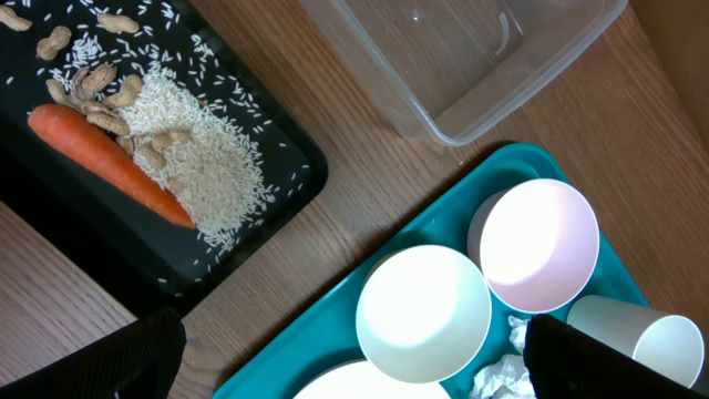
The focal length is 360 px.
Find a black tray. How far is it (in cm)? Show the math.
Pixel: (136, 253)
Endpoints: (31, 29), (240, 263)
Size in the image = sqrt((240 - 31)^2 + (263 - 29)^2) = 314 px
Physical size ≈ 23.6 cm
Distance = focal length * physical size / size in the image = 360 * 23.6 / 314 = 27.1 cm
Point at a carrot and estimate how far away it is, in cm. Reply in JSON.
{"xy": [74, 137], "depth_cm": 25.8}
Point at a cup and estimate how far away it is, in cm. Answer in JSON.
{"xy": [533, 233], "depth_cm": 34.6}
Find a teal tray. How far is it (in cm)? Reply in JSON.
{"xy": [314, 345], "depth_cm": 33.0}
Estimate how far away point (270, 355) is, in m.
0.320
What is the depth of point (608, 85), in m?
0.371
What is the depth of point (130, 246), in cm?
29.4
